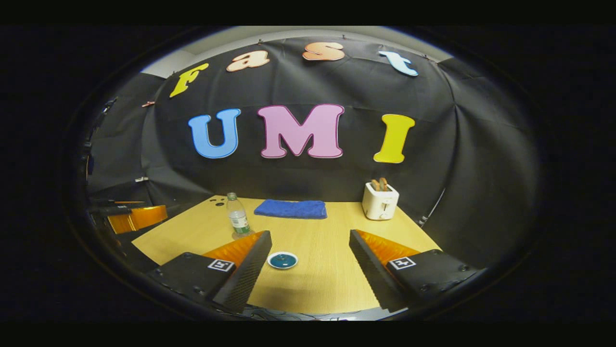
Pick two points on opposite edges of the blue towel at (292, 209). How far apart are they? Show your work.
Real size ≈ 35.4 cm
Opposite edges: (256, 208), (325, 210)
Apparent size = sqrt((325 - 256)^2 + (210 - 208)^2) = 69 px
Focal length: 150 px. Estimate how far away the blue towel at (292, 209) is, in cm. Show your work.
Distance from the camera = focal length * real size / apparent size = 150 * 35.4 / 69 = 77.0 cm
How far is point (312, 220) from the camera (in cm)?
68.4
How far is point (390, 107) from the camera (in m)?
0.616
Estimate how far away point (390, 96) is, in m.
0.594
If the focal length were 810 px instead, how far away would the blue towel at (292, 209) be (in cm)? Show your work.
Distance from the camera = focal length * real size / apparent size = 810 * 35.4 / 69 = 415.6 cm
